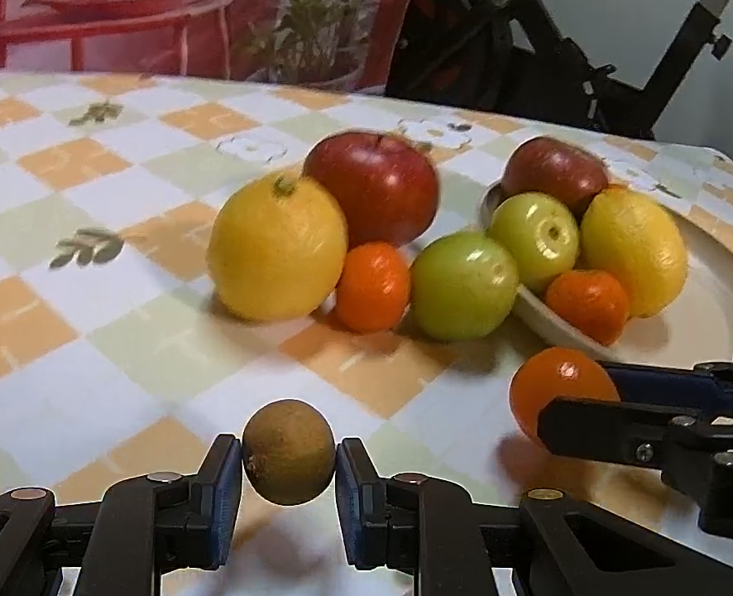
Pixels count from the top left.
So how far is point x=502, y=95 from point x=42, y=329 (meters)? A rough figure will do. 1.35 m.
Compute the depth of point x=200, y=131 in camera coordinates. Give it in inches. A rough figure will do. 16 in.
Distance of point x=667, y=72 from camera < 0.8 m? No.
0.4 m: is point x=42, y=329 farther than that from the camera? No.
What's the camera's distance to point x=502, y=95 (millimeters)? 1395 mm.
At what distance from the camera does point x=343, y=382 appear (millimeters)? 241 mm.
